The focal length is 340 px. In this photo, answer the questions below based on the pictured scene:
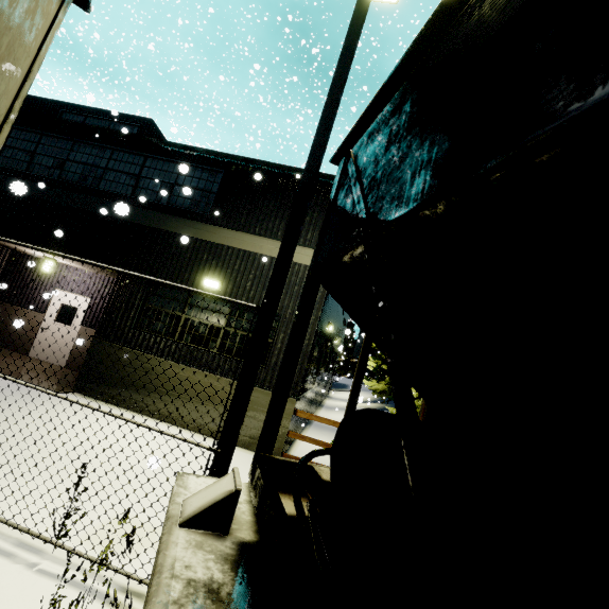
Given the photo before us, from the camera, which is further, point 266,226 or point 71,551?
point 266,226

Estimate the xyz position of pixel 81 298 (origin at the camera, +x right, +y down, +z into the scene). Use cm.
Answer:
(-789, -24, 1232)

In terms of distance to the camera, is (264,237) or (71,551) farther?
(264,237)

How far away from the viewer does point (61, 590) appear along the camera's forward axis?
3.26 meters

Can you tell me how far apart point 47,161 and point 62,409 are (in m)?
8.22

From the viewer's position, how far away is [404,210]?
4.88 ft

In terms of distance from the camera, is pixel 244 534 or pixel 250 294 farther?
pixel 250 294

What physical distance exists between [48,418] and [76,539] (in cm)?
427

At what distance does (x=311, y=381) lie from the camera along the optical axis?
1136 cm

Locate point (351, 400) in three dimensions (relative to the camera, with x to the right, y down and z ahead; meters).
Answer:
(0.41, 0.83, 2.95)

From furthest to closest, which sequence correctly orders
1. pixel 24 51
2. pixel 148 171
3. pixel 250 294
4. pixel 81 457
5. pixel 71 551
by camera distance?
pixel 148 171 > pixel 250 294 > pixel 81 457 > pixel 71 551 > pixel 24 51

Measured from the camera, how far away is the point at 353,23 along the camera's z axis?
5062mm

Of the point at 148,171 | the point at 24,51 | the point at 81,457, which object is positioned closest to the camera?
the point at 24,51

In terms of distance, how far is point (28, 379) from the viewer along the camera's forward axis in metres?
9.45

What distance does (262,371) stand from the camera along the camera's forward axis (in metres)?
8.97

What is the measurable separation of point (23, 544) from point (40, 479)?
1.50 m

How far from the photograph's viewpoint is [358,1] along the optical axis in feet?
16.8

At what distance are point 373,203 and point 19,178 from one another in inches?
533

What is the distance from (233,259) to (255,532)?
823cm

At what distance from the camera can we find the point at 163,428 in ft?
28.4

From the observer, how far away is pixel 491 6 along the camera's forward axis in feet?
4.25

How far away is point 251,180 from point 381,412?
9.18m

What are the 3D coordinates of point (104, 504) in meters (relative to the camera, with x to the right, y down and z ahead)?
(-2.72, 2.72, 4.79)
